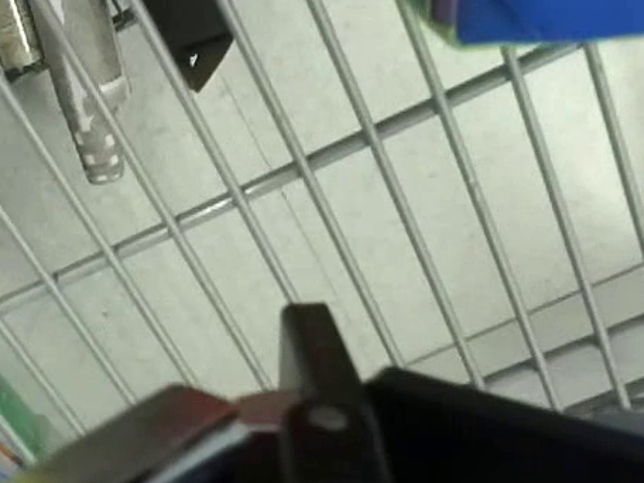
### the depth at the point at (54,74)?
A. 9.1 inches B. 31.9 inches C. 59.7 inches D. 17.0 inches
B.

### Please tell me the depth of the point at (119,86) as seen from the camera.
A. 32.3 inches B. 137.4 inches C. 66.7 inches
A.

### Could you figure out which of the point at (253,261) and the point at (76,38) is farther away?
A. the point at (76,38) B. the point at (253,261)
B.

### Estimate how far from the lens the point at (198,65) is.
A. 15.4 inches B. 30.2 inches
B.

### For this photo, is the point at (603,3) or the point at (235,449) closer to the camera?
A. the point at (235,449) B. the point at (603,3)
A.

